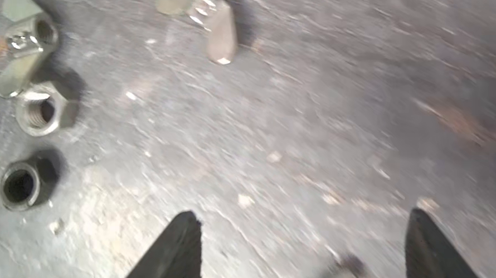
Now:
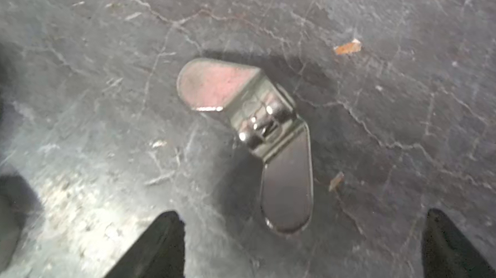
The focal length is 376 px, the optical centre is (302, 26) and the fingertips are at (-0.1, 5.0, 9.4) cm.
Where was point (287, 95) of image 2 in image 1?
out of view
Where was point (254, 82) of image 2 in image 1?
out of view
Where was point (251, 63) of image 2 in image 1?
out of view
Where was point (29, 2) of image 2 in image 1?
out of view
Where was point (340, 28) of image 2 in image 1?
out of view
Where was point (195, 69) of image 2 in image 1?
out of view
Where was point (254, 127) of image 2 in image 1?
[201, 13]
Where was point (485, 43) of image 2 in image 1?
out of view
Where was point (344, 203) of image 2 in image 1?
[263, 56]
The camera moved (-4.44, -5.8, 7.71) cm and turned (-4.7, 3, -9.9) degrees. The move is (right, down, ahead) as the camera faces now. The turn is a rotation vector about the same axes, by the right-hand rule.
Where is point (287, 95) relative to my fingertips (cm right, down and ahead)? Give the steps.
Same point in image 1: out of view, so can't triangulate
Estimated depth ≈ 11.9 cm
Right of the camera = (x − centre x) × depth ÷ focal length = (287 − 302) × 11.9 ÷ 376 = -0.5 cm
Down from the camera = (y − centre y) × depth ÷ focal length = (95 − 26) × 11.9 ÷ 376 = 2.2 cm
Offset = (right, down, depth) − fingertips = (-0.5, 2.2, 11.9) − (-0.1, 5.0, 9.4) = (-0.4, -2.8, 2.5) cm
If I closed now, would that point be between the fingertips? no
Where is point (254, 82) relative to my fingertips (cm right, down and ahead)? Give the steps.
Same point in image 1: out of view, so can't triangulate
Estimated depth ≈ 11.0 cm
Right of the camera = (x − centre x) × depth ÷ focal length = (254 − 302) × 11.0 ÷ 376 = -1.4 cm
Down from the camera = (y − centre y) × depth ÷ focal length = (82 − 26) × 11.0 ÷ 376 = 1.6 cm
Offset = (right, down, depth) − fingertips = (-1.4, 1.6, 11.0) − (-0.1, 5.0, 9.4) = (-1.3, -3.4, 1.6) cm
If I closed now, would that point be between the fingertips? no
